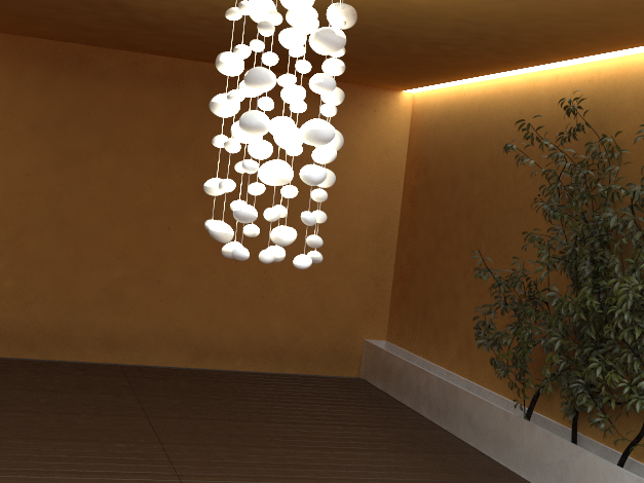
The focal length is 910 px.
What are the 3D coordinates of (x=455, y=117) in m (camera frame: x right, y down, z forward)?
(1.24, -1.16, 8.58)

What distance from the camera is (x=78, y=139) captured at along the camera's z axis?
8.44 m

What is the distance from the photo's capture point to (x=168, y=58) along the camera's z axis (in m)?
8.66

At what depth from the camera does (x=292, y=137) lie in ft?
14.4

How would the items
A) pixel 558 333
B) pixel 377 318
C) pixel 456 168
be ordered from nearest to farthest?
1. pixel 558 333
2. pixel 456 168
3. pixel 377 318

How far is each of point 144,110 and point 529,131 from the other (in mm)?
3604

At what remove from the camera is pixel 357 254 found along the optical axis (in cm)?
946

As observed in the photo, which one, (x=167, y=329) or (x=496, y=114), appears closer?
(x=496, y=114)

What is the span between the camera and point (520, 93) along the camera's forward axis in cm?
755

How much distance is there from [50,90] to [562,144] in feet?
15.1

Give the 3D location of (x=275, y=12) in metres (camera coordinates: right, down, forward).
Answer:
(-0.21, -1.06, 4.16)

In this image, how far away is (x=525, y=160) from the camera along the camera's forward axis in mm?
6874

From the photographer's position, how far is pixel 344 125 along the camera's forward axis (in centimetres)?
930

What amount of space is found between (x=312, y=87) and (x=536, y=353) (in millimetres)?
3834

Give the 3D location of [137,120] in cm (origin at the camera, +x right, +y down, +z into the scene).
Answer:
(-178, -116, 861)

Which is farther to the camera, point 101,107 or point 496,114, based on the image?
point 101,107

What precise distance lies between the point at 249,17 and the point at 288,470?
3.07m

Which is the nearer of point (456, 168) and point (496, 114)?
point (496, 114)

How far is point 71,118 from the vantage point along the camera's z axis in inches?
331

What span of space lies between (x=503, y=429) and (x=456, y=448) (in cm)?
46

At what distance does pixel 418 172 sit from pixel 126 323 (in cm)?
326

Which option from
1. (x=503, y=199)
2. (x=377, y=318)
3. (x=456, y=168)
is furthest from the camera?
(x=377, y=318)

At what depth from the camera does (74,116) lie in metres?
8.41
